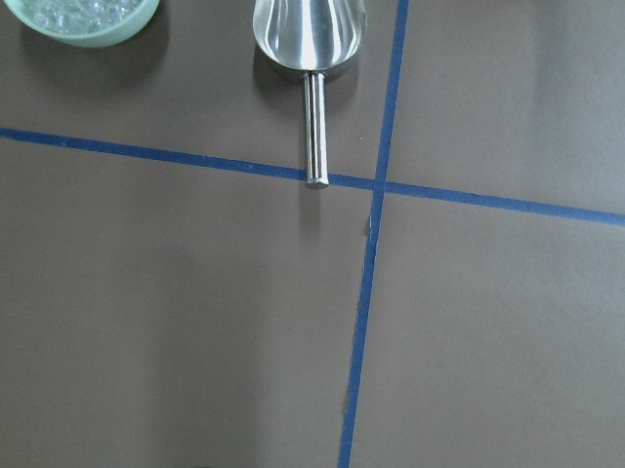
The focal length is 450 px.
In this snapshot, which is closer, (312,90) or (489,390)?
(312,90)

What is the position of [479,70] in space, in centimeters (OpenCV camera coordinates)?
(15.5, -15.2, 42.4)

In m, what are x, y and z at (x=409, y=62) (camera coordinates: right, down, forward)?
(0.090, -0.159, 0.423)

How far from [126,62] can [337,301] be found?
29.3cm

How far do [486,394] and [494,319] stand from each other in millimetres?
66

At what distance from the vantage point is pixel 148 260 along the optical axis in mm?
402

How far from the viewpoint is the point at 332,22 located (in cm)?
39.2

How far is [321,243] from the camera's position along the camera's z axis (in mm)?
407

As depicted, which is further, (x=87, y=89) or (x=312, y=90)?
(x=87, y=89)

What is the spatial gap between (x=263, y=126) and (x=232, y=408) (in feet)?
0.831

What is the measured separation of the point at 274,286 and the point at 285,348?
5.6 cm

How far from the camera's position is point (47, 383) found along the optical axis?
391 millimetres

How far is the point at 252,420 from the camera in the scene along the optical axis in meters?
0.393

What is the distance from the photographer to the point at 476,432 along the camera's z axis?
39.7 centimetres

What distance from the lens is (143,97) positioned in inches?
16.30

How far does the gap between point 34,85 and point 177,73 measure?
130 millimetres

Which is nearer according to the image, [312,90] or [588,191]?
[312,90]

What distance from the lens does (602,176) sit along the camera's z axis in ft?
1.374

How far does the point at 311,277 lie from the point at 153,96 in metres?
0.220

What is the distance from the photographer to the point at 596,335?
407 mm

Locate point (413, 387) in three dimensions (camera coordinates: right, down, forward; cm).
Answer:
(8.8, 13.7, 39.9)
